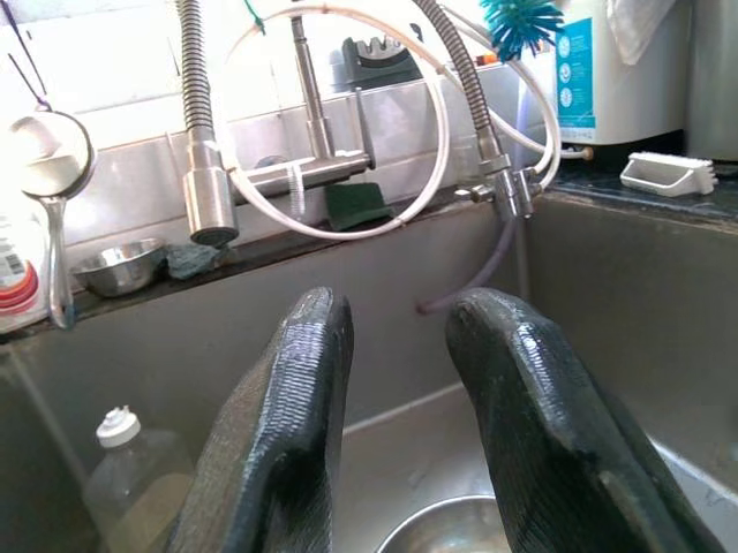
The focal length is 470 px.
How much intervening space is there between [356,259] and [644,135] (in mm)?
298

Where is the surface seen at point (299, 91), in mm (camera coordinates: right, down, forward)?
(-75, -184, 457)

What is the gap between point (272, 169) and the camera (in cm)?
42.5

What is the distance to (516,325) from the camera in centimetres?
7.5

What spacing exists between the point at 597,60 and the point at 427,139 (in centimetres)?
17.8

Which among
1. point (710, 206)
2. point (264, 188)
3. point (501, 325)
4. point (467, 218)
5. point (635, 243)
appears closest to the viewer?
point (501, 325)

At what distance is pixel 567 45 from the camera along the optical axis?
0.45 meters

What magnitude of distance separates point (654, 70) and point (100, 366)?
1.840 ft

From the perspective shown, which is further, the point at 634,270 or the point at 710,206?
the point at 634,270

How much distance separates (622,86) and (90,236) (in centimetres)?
51.1

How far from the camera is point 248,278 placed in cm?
42.5

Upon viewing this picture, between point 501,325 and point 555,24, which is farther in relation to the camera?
point 555,24

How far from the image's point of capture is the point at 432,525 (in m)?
0.34

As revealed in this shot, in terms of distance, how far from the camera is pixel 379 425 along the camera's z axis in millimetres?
506

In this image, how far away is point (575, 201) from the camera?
41.8 cm

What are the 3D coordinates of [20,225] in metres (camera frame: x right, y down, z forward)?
(-0.290, -0.041, 0.372)

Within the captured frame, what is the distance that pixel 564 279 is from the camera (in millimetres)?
461

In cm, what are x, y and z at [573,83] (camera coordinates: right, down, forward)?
(20.0, -19.3, 45.9)

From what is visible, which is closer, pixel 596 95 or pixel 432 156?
pixel 596 95

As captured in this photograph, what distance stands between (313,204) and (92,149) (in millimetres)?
202

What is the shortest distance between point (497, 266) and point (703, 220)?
216mm

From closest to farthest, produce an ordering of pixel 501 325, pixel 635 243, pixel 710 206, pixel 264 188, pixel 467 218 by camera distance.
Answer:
pixel 501 325 → pixel 710 206 → pixel 635 243 → pixel 264 188 → pixel 467 218

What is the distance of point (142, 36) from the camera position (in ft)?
1.56
